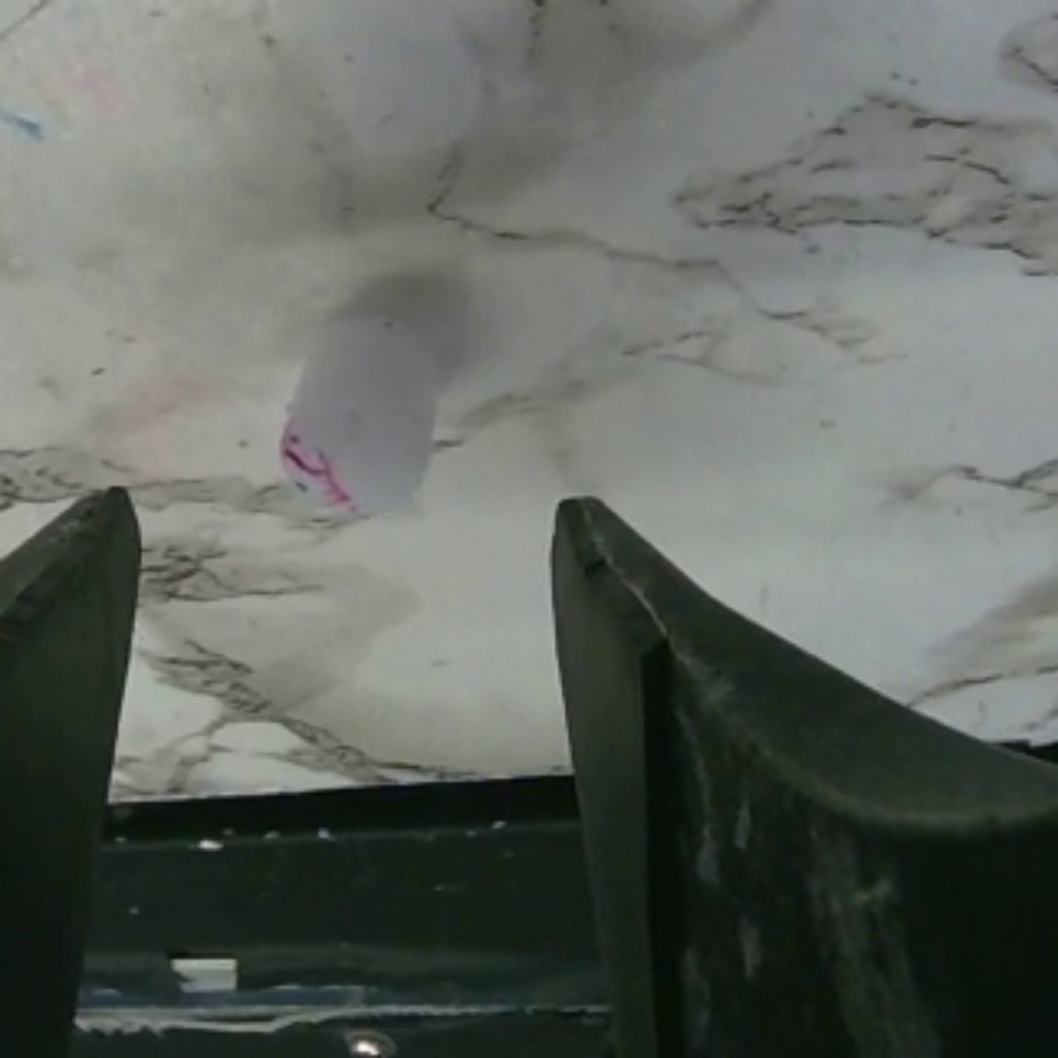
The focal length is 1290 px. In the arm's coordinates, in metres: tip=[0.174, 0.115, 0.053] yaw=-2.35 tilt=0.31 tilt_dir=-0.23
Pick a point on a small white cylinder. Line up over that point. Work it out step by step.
Small white cylinder: at (356, 445)
Going straight down, the gripper lands at: (397, 344)
Error right in the picture ≈ -0.004 m
Error up in the picture ≈ -0.008 m
Picture right, in the arm's axes = (cos(yaw), sin(yaw)) = (cos(-2.35), sin(-2.35)) = (-0.703, -0.711)
Picture up, in the arm's axes = (-sin(yaw), cos(yaw)) = (0.711, -0.703)
Move = error right · picture right + error up · picture up = -0.004 · (-0.703, -0.711) + (-0.008) · (0.711, -0.703) = (-0.003, 0.008) m
New position = tip + move = (0.174, 0.115) + (-0.003, 0.008) = (0.171, 0.123) m
Distance to move = √((-0.003)² + 0.008²) = 0.009 m
Lined up to begin with (within 0.02 m)? 0.009 < 0.02, so yes
